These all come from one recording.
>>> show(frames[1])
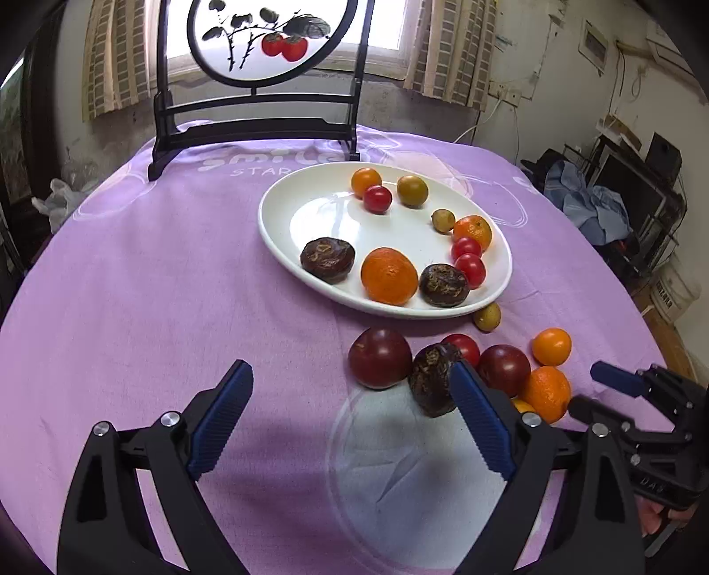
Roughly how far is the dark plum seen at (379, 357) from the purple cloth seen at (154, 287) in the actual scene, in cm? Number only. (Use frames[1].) 19.7
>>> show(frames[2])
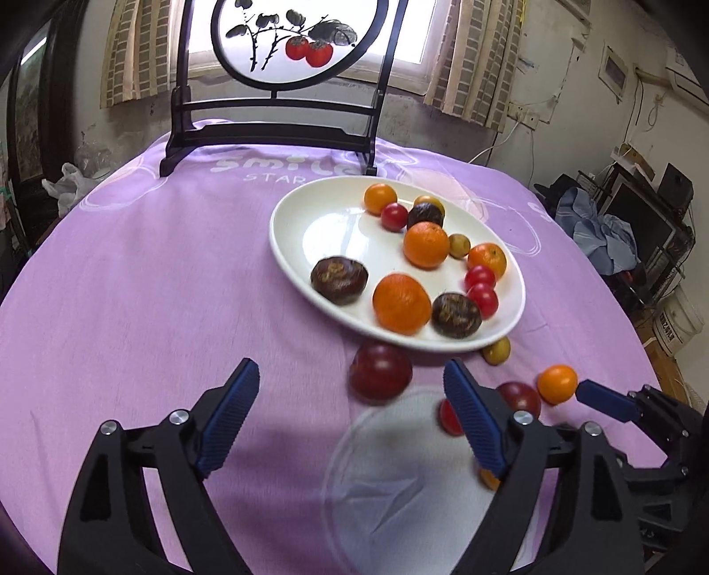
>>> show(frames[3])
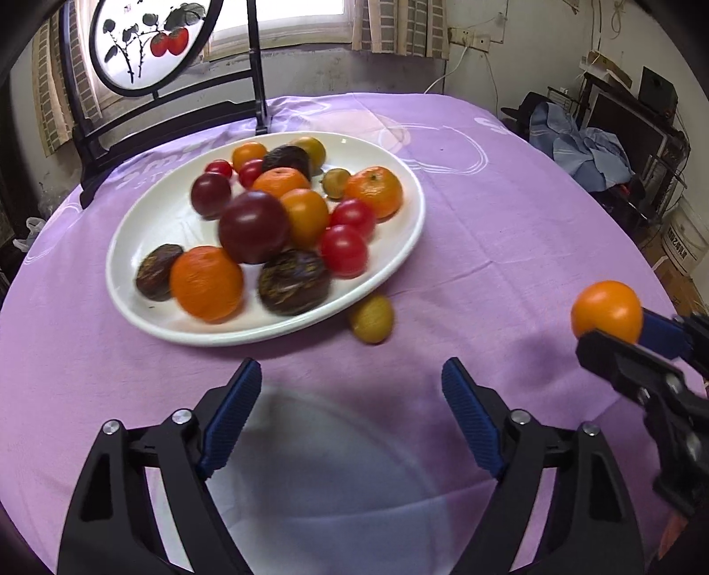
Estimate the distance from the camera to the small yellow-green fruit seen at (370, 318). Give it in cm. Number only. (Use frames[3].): 13.8
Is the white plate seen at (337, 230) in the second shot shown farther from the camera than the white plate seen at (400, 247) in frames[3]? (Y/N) Y
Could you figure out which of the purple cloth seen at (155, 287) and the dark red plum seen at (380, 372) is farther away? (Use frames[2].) purple cloth
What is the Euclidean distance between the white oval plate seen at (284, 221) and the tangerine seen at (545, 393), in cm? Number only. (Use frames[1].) 26.8
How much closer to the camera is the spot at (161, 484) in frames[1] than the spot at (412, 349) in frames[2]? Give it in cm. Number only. 15.7
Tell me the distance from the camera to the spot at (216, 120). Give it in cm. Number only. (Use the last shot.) 32.5
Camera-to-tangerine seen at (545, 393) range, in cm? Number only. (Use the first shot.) 14.1
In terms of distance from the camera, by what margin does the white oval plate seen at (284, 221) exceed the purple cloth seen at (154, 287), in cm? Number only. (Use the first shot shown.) 6.2
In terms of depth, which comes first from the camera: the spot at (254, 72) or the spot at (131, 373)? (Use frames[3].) spot at (131, 373)
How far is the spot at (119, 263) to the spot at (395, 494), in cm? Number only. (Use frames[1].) 30.9
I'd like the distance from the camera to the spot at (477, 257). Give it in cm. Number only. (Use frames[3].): 19.0
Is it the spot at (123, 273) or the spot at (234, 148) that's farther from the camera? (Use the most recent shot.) spot at (234, 148)
